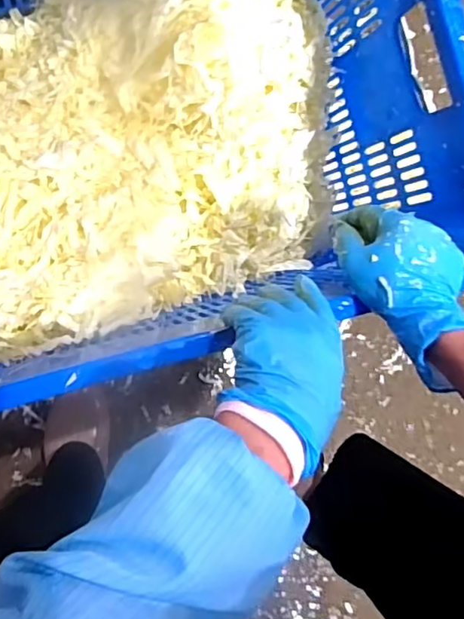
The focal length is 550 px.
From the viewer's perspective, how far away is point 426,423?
0.909 metres

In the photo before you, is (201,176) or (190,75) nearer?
(190,75)

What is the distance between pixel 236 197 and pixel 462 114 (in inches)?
9.60

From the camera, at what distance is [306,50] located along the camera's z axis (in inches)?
25.07

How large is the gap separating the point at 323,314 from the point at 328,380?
65 mm

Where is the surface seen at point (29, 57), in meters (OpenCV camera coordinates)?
(-0.230, -0.287, 0.562)

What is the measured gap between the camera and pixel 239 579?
0.331 meters

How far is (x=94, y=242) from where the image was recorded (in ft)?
1.826

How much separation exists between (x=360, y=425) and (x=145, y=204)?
18.77 inches

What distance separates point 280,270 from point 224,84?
239 mm

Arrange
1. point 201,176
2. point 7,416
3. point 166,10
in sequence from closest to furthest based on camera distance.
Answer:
point 166,10
point 201,176
point 7,416

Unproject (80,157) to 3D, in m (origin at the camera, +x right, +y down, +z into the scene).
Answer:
(-0.166, -0.166, 0.566)

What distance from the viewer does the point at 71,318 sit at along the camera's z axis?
523mm

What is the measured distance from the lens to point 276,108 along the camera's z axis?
648 mm

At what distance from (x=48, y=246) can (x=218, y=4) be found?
30.0 centimetres

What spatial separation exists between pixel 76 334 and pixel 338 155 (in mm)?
404

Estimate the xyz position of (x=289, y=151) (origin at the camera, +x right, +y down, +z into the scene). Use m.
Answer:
(0.067, -0.196, 0.674)

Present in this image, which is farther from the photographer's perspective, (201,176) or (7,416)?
(7,416)

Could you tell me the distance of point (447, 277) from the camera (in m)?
0.481

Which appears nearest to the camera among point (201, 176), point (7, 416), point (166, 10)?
point (166, 10)

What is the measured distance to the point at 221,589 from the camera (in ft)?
1.065

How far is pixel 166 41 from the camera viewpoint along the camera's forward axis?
1.729 feet
